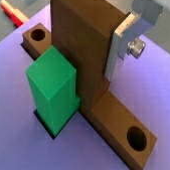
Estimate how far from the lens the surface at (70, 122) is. Around 16.7 centimeters.
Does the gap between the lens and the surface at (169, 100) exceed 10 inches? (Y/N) N.
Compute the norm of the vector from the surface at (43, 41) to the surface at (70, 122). Around 9.4 centimeters.
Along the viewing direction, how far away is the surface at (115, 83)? Around 19.2 centimeters.
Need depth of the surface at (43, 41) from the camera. Around 21.0 centimeters.
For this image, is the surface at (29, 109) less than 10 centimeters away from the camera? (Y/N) N.
